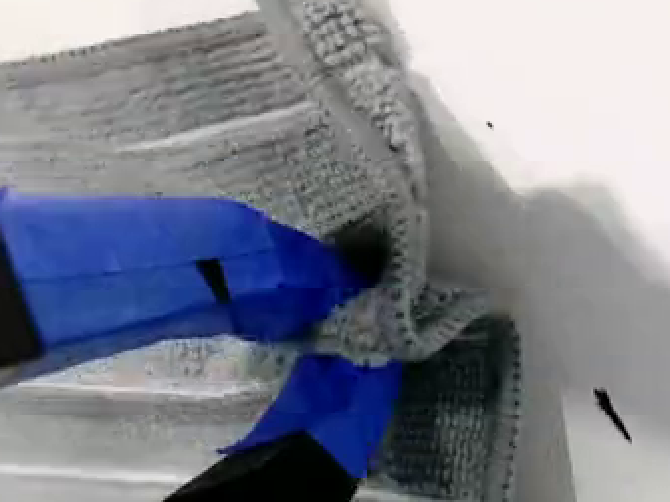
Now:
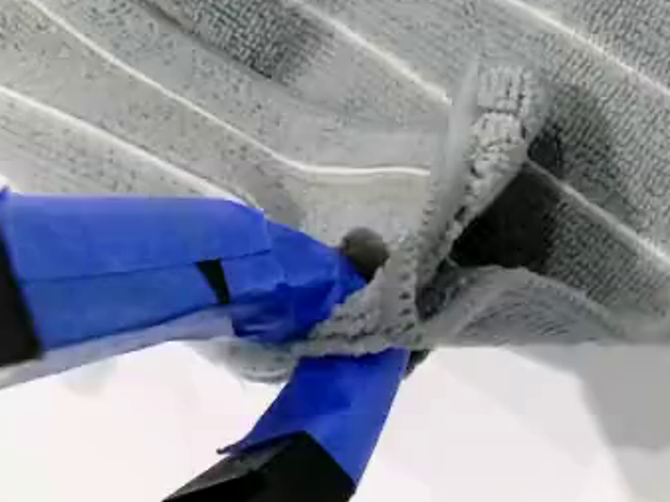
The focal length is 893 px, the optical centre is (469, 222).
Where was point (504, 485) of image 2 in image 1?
out of view
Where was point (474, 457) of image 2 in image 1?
out of view
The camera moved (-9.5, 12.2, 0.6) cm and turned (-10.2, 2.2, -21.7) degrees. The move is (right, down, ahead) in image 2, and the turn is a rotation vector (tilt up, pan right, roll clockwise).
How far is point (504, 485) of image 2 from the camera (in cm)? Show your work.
In image 1: out of view, so can't triangulate
Depth: about 24.3 cm
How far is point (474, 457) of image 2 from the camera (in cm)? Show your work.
In image 1: out of view, so can't triangulate
Depth: about 24.6 cm
